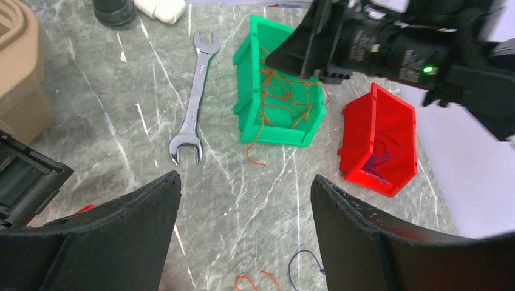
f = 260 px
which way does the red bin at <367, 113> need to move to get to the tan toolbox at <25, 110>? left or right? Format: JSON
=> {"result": "left"}
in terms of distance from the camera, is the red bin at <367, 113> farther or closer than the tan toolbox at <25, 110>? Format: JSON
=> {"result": "farther"}
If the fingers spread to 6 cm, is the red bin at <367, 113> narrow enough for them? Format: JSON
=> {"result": false}
